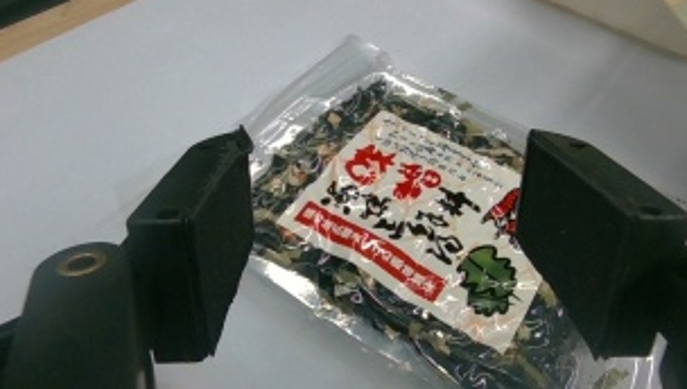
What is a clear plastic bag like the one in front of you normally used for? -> Holding and protecting dry food
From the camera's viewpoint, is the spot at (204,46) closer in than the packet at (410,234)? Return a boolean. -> False
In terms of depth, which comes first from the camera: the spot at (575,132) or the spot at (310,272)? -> spot at (310,272)
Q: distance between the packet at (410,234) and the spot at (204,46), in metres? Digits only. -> 0.22
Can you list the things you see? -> A labelled clear packet of dried flakes, a pale surface, and black gripper fingers
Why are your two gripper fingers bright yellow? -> They aren't yellow; they're black.
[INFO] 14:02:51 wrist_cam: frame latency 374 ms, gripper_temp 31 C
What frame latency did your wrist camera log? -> My wrist camera logged a frame latency of 374 ms.
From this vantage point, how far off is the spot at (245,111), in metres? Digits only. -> 0.31
